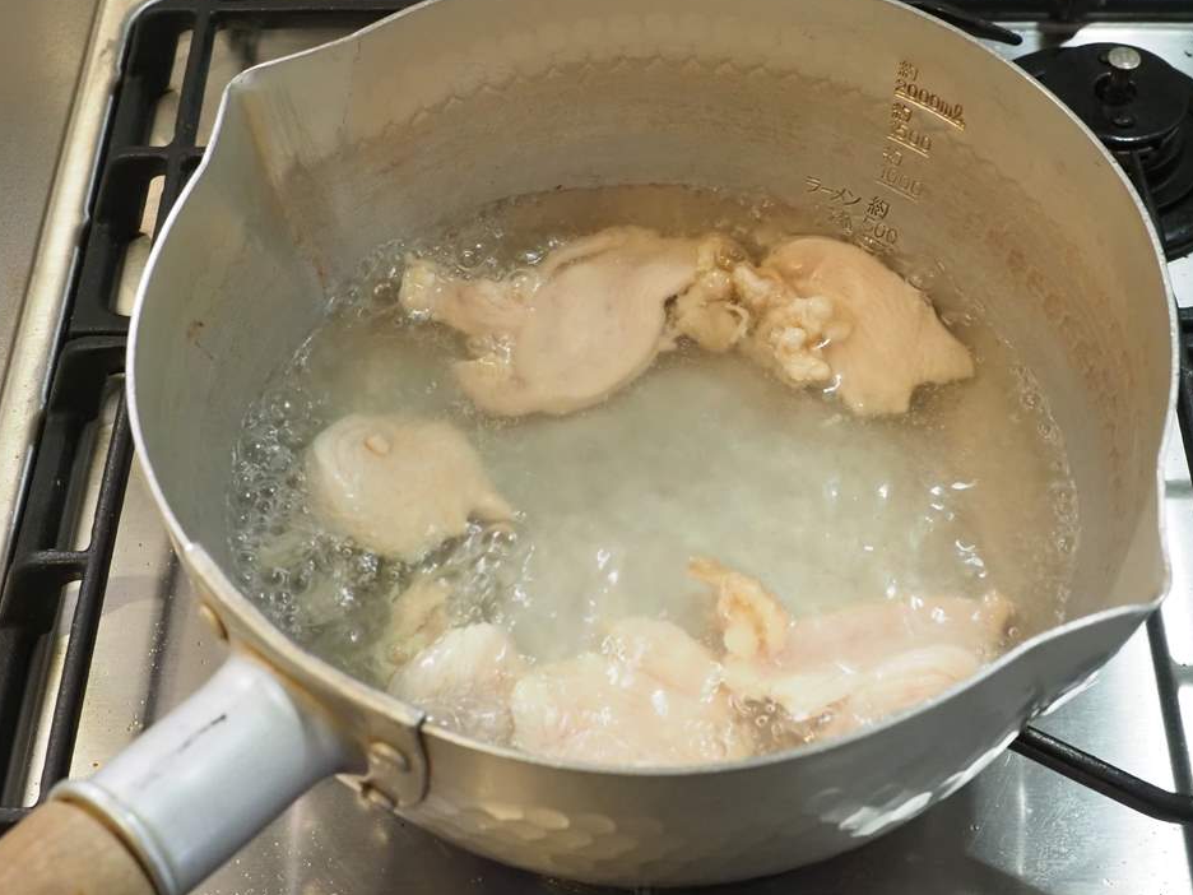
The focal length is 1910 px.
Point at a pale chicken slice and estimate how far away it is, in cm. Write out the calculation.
Location: (848, 652)
Endpoints: (728, 649), (994, 652)
Size in pixels = sqrt((994 - 728)^2 + (652 - 649)^2) = 266 px
Real size ≈ 5.0 cm
Depth = focal length * real size / size in pixels = 1910 * 5.0 / 266 = 35.9 cm
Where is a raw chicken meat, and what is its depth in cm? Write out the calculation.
Location: (558, 320)
Endpoints: (412, 314), (694, 281)
Size in pixels = sqrt((694 - 412)^2 + (314 - 281)^2) = 284 px
Real size ≈ 6.0 cm
Depth = focal length * real size / size in pixels = 1910 * 6.0 / 284 = 40.4 cm
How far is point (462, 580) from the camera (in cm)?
37.3
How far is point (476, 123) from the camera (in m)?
0.406
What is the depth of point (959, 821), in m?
0.351
